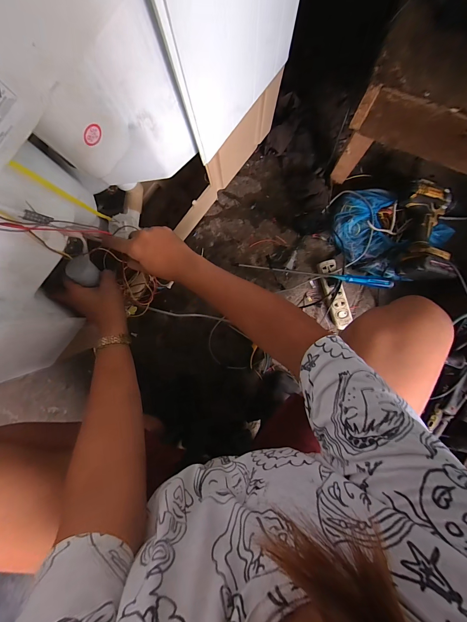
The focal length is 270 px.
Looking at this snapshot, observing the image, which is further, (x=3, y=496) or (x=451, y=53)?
(x=451, y=53)

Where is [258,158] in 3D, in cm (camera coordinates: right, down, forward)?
(6.5, -40.5, 71.9)

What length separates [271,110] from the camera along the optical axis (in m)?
0.559

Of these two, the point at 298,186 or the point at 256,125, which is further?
the point at 298,186

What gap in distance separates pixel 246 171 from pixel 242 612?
78.6cm

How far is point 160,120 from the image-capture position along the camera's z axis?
1.098ft

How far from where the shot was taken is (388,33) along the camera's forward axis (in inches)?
15.02

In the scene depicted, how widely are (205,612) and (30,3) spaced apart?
38.9cm

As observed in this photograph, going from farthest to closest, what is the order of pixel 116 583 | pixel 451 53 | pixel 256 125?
pixel 256 125, pixel 451 53, pixel 116 583

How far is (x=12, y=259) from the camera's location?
13.64 inches

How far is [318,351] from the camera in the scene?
1.051 ft

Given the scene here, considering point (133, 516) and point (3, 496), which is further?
point (3, 496)

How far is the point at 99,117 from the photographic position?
0.824 ft

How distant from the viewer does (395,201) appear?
0.648 m

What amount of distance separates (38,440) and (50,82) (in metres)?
0.442

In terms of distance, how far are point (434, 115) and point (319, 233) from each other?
33.3 centimetres

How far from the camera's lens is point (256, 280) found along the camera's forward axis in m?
0.727

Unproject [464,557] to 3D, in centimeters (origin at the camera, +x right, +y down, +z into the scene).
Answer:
(14.0, 14.9, 16.4)

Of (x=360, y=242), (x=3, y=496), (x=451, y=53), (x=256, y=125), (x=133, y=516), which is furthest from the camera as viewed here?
(x=360, y=242)

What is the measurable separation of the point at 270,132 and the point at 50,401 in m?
0.912

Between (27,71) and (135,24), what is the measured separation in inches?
4.85

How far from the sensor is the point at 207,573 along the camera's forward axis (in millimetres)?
212

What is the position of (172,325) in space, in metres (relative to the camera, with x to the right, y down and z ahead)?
(-0.161, 0.039, 0.716)
